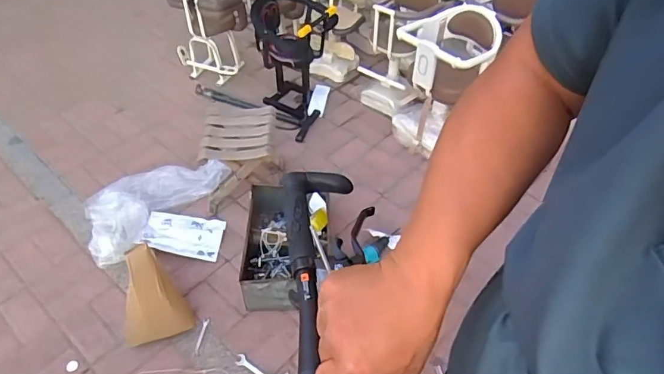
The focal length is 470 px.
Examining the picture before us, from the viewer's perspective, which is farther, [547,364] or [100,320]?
[100,320]

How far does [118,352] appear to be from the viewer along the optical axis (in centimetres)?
137.1

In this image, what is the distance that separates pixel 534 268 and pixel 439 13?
1694 mm

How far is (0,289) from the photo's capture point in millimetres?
1520

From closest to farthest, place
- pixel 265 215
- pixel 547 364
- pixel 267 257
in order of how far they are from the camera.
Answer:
pixel 547 364 < pixel 267 257 < pixel 265 215

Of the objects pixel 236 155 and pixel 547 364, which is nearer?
pixel 547 364

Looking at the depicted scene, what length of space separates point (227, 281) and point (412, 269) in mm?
1270

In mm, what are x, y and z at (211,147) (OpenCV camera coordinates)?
(-401, -131, 1579)

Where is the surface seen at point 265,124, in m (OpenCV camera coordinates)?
(-0.233, -0.216, 1.665)

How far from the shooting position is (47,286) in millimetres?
1522

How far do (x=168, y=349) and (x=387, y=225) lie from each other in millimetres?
813

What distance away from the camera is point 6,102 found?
1944mm

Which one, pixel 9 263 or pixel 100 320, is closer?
pixel 100 320

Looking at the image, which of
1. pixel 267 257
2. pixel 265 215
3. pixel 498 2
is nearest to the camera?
pixel 267 257

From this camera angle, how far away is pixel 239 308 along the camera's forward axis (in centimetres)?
148.7

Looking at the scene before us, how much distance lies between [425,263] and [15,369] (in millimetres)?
1453

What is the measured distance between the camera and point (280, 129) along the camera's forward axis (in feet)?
6.634

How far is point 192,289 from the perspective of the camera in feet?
4.952

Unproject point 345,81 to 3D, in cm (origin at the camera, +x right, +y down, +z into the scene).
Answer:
(6.6, -50.0, 226.8)

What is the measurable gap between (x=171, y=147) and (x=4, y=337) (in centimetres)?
88.8

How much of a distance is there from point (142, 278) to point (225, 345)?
309mm

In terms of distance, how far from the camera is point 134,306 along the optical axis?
4.406ft

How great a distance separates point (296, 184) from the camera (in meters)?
0.624
